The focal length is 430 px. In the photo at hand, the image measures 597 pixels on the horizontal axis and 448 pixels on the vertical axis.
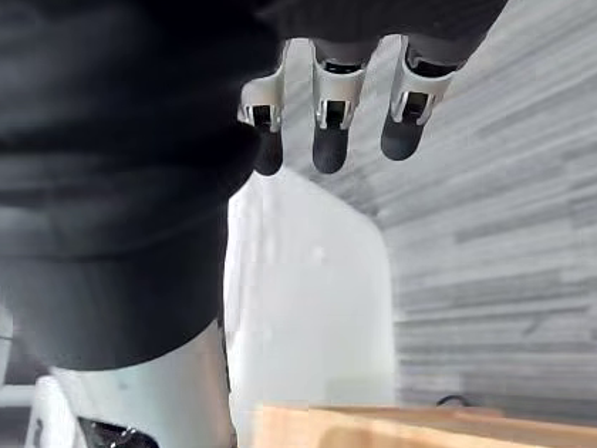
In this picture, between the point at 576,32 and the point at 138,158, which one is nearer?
the point at 138,158

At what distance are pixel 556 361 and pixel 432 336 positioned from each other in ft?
0.751

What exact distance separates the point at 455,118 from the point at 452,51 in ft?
2.809

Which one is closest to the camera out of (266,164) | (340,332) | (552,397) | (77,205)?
(77,205)

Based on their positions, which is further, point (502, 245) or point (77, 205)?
point (502, 245)

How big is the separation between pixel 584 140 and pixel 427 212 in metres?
0.305

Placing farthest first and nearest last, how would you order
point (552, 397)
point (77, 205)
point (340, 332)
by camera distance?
1. point (340, 332)
2. point (552, 397)
3. point (77, 205)

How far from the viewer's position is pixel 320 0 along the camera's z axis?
67 millimetres

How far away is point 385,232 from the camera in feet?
3.253

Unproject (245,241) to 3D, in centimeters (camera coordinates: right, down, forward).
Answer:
(-8.9, 2.9, 71.3)

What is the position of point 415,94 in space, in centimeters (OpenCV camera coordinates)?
(4.0, -4.4, 15.0)

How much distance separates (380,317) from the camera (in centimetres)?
86.9

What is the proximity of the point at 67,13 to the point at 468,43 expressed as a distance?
0.276ft

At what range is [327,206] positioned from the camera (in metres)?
0.874

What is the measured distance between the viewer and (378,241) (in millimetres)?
943

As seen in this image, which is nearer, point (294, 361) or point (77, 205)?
point (77, 205)

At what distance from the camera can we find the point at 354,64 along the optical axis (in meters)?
0.137

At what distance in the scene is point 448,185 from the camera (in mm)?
869

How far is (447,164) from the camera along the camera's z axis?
88.6 cm

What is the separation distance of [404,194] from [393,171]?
0.076 metres

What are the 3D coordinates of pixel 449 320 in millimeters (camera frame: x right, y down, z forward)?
(285, 182, 796)

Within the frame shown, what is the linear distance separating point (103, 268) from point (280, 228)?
2.377 feet

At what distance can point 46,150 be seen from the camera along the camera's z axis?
0.148ft
